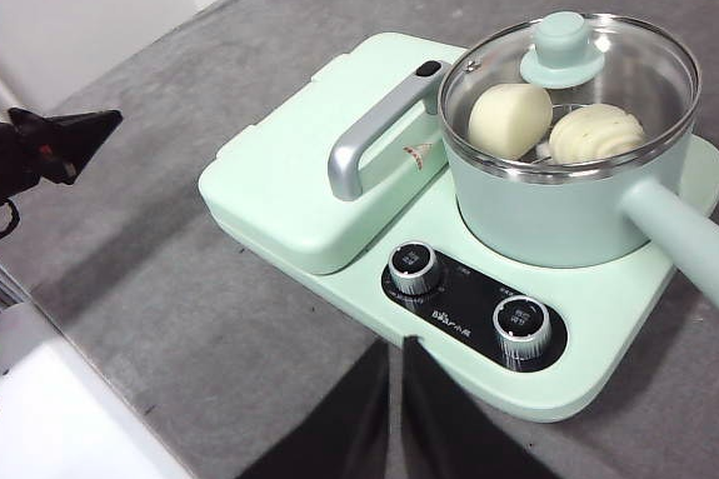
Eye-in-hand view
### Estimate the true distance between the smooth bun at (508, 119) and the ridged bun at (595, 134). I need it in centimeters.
5.8 centimeters.

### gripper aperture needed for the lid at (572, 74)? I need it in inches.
4.0 inches.

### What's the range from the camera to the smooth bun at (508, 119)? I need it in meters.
0.381 meters.

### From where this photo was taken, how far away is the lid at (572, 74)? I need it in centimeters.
33.5 centimeters.

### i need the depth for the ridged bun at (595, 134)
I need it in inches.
14.0 inches.

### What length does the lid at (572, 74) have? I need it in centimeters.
15.5 centimeters.

